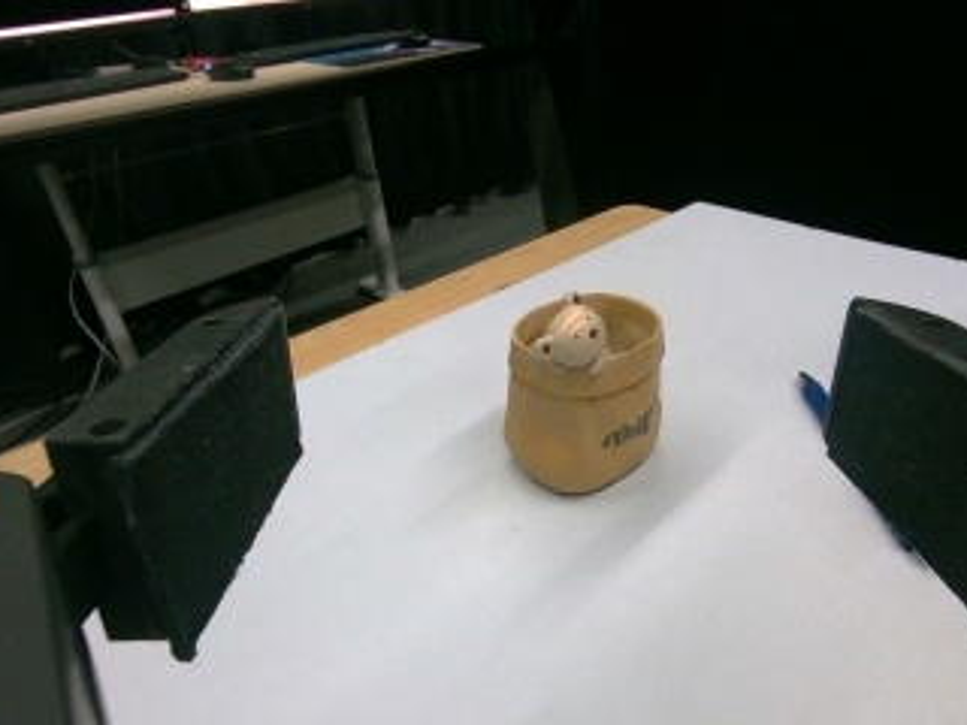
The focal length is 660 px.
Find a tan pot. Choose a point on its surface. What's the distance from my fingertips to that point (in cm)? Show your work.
Where the fingertips would meet: pixel (575, 375), depth ≈ 11.2 cm
Tan pot: pixel (581, 397), depth ≈ 30.8 cm
Ahead = object depth − fingertip depth = 30.8 − 11.2 = 19.6 cm
Right of the fingertips ≈ 2.1 cm
Down from the fingertips ≈ 1.4 cm
Straight-line distance = √(ahead² + right² + down²) = √(19.6² + 2.1² + 1.4²) = 19.8 cm
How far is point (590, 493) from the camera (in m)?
0.340
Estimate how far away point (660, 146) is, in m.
1.332
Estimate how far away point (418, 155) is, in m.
2.474
